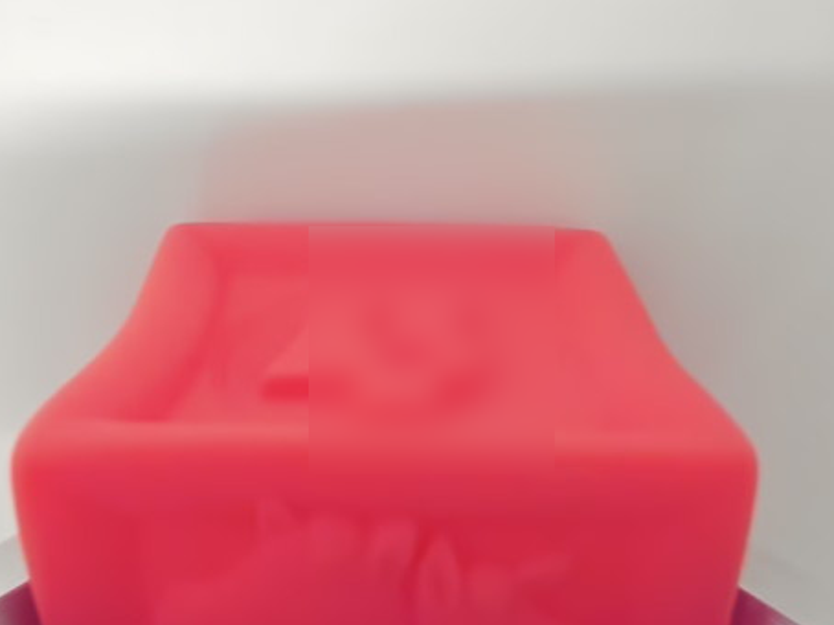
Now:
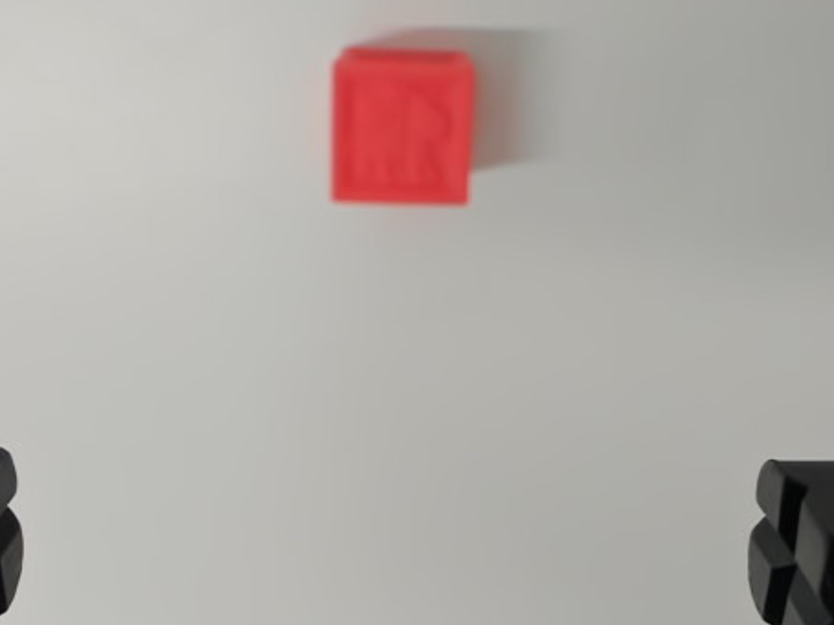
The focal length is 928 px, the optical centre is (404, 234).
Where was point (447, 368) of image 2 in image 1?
out of view
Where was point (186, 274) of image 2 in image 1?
out of view
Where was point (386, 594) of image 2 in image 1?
out of view
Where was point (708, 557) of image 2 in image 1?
out of view
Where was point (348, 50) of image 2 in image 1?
[215, 210]
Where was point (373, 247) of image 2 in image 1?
out of view
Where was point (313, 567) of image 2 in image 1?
out of view
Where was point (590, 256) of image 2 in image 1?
out of view
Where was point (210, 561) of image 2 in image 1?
out of view
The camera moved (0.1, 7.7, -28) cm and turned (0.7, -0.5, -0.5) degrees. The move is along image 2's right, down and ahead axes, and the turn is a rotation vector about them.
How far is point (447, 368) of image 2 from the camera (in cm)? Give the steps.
Same point in image 1: out of view, so can't triangulate
Depth by eye ≈ 43.7 cm
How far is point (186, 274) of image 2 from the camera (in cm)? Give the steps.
Same point in image 1: out of view, so can't triangulate
Depth by eye ≈ 42.6 cm
